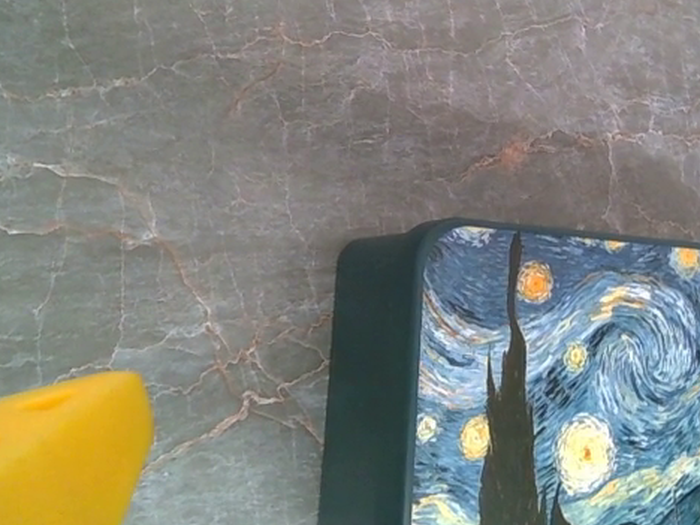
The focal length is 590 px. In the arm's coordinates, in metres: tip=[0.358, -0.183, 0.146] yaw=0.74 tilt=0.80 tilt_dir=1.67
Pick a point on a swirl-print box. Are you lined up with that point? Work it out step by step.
Swirl-print box: pixel (536, 383)
Going straight down, the gripper lands at: (251, 337)
Offset right in the image ~ 0.065 m
Offset up in the image ~ -0.012 m
Image right, in the arm's axes = (cos(yaw), sin(yaw)) = (cos(0.74), sin(0.74)) = (0.738, 0.674)
Image up, in the arm's axes = (-sin(yaw), cos(yaw)) = (-0.674, 0.738)
Move = offset right * image right + offset up * image up = 0.065 * (0.738, 0.674) + (-0.012) * (-0.674, 0.738) = (0.056, 0.035) m
New position = tip + move = (0.358, -0.183) + (0.056, 0.035) = (0.414, -0.148) m
Length of the move = sqrt(0.056**2 + 0.035**2) = 0.066 m
Lined up (within 0.02 m)? 0.066 >= 0.02, so no
